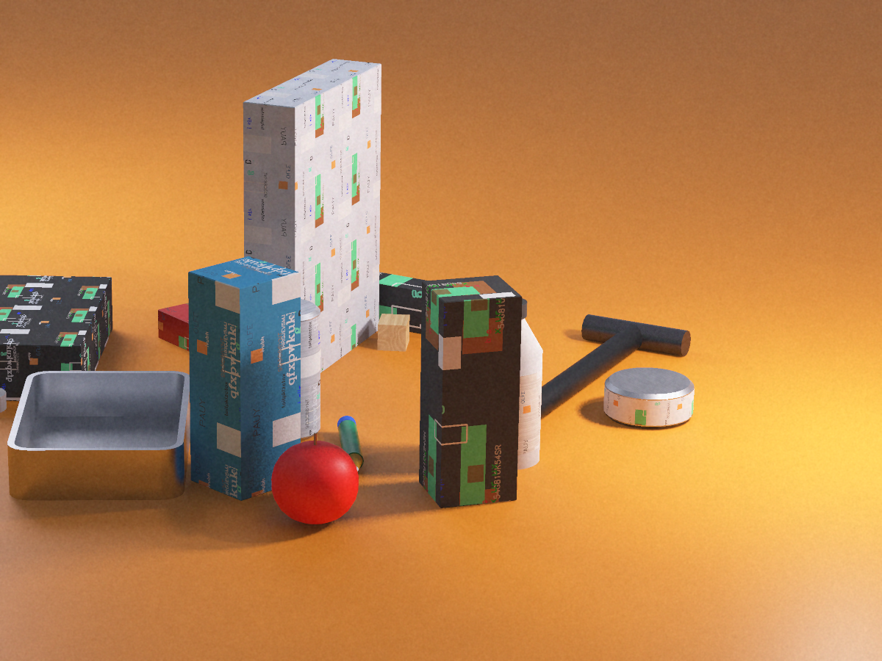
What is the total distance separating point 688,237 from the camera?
10.108 feet

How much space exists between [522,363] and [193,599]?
410 mm

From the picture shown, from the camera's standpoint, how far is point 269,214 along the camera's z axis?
8.189ft

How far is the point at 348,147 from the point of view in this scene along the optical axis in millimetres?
2589

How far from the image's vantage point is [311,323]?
7.818 ft

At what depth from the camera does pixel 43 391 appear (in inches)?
96.38

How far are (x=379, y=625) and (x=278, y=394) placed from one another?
31.1 centimetres

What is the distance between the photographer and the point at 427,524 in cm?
223.1

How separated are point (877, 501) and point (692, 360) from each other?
397mm

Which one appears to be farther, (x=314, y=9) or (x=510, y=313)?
(x=314, y=9)

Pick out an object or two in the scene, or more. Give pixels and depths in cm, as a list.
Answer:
- box (243, 373): 223.8 cm
- hammer (610, 354): 260.3 cm

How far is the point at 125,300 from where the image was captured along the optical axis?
2812 mm

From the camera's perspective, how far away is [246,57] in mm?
3977

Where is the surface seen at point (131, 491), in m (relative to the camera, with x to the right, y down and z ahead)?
(-0.268, 0.140, 2.269)

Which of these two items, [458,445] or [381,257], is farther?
[381,257]

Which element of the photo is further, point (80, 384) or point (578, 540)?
point (80, 384)

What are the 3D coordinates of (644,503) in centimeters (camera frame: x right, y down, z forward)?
(17.8, 15.1, 228.4)

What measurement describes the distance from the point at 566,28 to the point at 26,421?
6.653 ft
